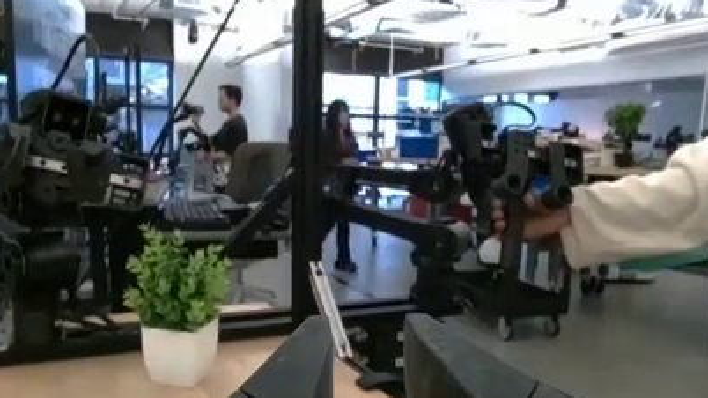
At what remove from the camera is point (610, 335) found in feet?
12.332

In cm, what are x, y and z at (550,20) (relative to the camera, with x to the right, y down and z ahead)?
(191.2, -174.8, 586.1)

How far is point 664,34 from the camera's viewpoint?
5810 millimetres

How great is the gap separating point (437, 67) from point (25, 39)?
478.4cm

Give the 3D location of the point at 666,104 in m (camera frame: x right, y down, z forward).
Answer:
(2.987, -0.896, 5.754)

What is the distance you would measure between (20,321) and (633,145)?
4421mm

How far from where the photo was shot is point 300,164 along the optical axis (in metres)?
0.808

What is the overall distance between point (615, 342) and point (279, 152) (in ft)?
8.133

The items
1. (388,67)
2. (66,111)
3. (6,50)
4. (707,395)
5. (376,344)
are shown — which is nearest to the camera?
(66,111)

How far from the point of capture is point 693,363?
3294 mm

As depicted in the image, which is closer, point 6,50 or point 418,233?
point 418,233

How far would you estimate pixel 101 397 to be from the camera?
0.581 m

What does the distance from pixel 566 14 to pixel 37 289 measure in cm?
605.5

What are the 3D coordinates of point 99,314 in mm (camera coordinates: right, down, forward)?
(-365, 165, 782)

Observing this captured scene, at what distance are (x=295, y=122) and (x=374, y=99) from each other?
462.3 centimetres

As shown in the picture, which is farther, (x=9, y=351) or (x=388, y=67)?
(x=388, y=67)

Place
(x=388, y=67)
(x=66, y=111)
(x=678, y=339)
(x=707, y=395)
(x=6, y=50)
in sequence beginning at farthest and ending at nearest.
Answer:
(x=388, y=67), (x=678, y=339), (x=707, y=395), (x=6, y=50), (x=66, y=111)

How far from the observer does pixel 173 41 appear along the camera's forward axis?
209.47 inches

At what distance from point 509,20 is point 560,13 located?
51.7 centimetres

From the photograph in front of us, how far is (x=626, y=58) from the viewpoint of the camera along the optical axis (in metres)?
5.872

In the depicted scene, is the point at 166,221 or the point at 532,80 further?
the point at 532,80

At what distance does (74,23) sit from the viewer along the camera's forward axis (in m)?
1.646

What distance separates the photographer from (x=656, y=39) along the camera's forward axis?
19.123 feet
